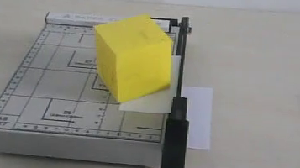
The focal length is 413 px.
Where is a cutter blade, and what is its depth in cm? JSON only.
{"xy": [172, 164], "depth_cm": 32.5}
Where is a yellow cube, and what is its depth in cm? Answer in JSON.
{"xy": [133, 55], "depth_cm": 39.6}
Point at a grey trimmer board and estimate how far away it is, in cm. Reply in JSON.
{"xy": [58, 96], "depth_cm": 43.2}
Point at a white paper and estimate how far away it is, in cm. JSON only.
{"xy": [200, 118], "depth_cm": 46.6}
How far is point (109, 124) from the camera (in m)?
0.400
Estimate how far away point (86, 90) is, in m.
0.441
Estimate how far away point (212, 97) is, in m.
0.495
